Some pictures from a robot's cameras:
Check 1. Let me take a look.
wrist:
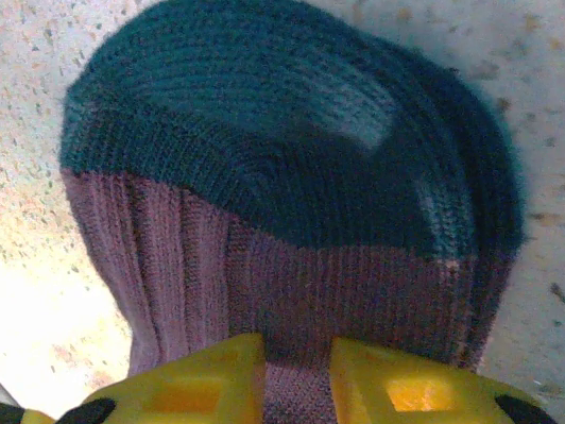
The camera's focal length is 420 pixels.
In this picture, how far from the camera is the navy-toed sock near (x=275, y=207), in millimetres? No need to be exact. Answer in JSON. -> {"answer_mm": 84}
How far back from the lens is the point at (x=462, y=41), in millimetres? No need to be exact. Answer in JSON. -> {"answer_mm": 61}
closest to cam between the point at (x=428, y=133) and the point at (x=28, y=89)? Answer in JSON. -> {"answer": "point at (x=428, y=133)"}
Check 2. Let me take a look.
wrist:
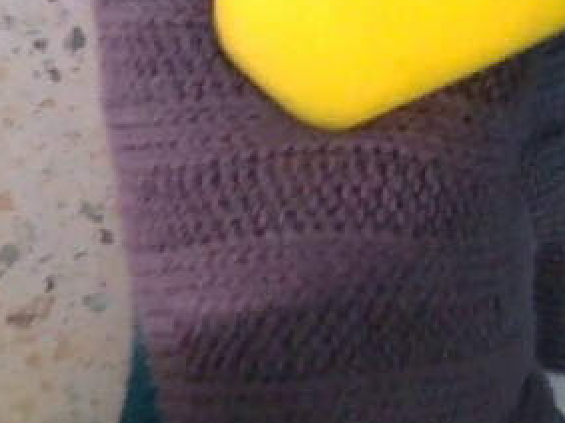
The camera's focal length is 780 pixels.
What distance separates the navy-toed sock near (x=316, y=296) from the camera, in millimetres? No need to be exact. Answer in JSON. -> {"answer_mm": 69}
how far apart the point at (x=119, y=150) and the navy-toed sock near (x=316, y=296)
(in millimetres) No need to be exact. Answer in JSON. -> {"answer_mm": 24}
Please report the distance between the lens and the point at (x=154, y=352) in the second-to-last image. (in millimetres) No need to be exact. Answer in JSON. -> {"answer_mm": 124}
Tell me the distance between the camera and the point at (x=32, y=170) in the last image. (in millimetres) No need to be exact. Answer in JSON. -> {"answer_mm": 99}
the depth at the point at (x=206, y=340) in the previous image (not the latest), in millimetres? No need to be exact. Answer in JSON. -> {"answer_mm": 107}
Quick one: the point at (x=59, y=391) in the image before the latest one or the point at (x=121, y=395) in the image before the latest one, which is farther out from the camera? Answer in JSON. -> {"answer": "point at (x=59, y=391) in the image before the latest one"}
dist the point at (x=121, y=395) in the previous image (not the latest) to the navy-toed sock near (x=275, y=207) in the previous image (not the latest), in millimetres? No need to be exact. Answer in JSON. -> {"answer_mm": 42}
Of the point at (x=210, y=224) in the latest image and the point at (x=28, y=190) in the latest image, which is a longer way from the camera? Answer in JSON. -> {"answer": "point at (x=28, y=190) in the latest image"}
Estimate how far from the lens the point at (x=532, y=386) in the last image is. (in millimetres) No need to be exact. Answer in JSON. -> {"answer_mm": 83}
